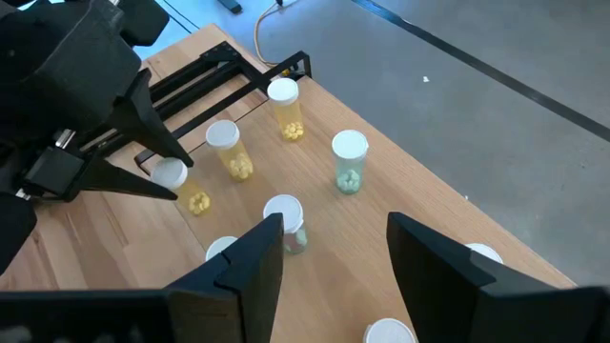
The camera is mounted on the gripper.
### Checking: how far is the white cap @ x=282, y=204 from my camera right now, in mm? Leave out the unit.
211

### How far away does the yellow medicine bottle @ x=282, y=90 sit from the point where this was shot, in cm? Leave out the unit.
26.5

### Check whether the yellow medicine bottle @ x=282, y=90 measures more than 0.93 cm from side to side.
Yep

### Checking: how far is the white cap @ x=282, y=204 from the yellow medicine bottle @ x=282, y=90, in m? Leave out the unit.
0.107

